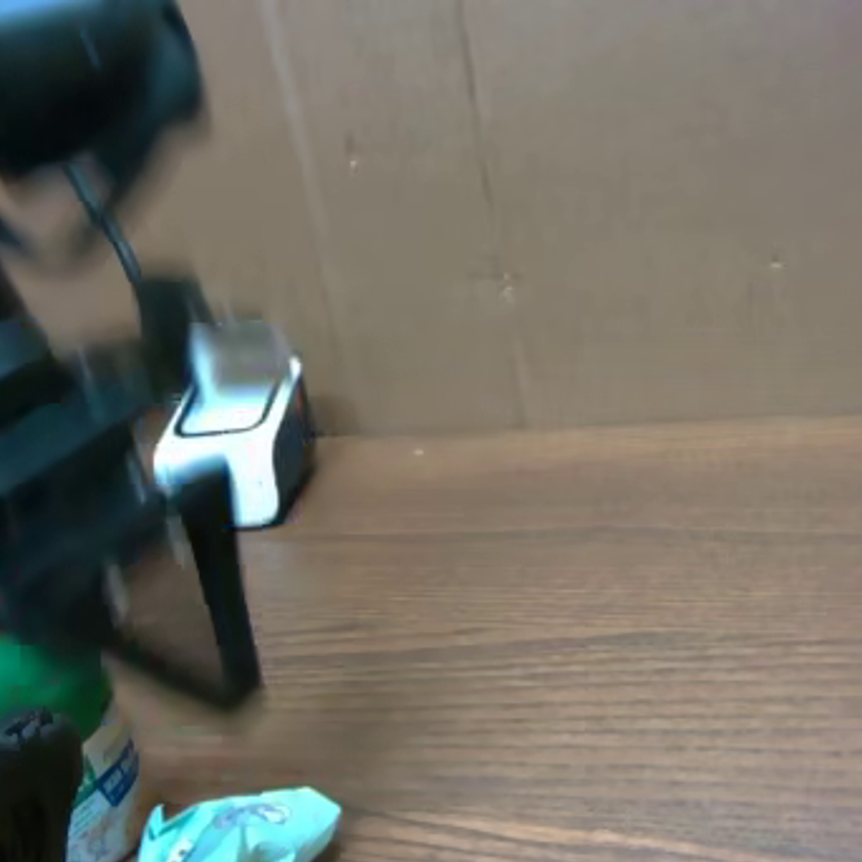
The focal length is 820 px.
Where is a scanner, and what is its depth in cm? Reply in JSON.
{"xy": [243, 414], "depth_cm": 58.3}
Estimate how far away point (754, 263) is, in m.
0.571
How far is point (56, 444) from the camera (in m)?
0.224
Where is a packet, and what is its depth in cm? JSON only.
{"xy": [235, 845], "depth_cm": 27.6}
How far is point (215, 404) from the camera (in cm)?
59.8
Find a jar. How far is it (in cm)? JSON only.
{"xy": [6, 681], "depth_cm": 30.6}
